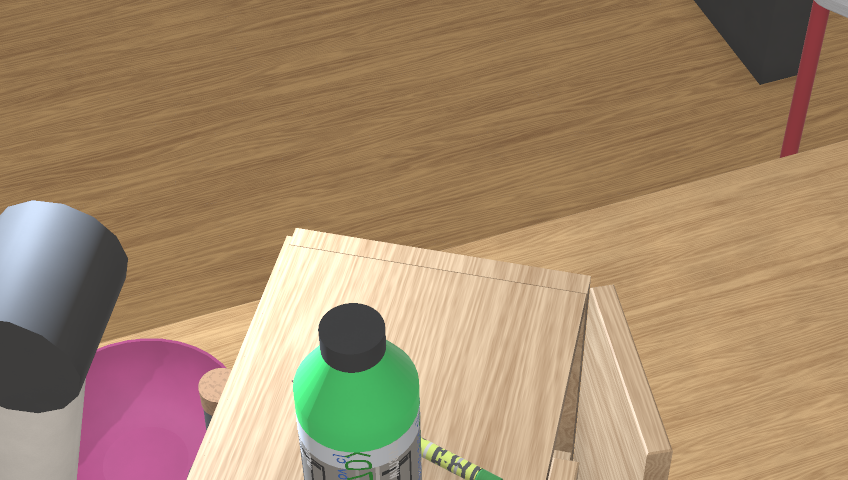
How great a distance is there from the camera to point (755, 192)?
5.225ft

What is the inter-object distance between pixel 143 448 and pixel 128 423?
0.032 metres

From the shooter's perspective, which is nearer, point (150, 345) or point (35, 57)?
point (150, 345)

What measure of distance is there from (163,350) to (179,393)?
43mm

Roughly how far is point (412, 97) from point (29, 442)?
2003mm

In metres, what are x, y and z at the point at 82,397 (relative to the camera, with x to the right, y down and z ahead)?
(-0.205, 0.095, 0.911)

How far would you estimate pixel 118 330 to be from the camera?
2.468 m

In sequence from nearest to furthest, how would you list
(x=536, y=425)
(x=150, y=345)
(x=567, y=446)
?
(x=536, y=425) < (x=567, y=446) < (x=150, y=345)

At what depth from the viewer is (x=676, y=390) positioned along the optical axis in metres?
1.415

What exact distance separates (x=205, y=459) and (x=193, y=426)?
1.995 feet

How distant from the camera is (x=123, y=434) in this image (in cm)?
138.5

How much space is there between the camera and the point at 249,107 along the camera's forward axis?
111.73 inches

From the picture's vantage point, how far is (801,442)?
137.3 cm

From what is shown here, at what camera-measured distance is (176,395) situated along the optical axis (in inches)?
55.08

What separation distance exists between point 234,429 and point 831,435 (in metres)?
0.747

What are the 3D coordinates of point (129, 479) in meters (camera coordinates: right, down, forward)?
(-0.263, 0.213, 1.351)

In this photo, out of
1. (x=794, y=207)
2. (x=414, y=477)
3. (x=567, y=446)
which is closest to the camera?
(x=414, y=477)

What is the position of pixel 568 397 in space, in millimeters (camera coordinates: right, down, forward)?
(89, 97, 936)

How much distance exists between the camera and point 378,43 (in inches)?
116.58

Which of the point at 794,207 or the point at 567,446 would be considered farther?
the point at 794,207

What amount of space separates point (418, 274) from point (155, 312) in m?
1.679

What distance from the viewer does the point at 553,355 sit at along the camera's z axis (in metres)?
0.833

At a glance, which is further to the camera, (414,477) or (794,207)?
(794,207)
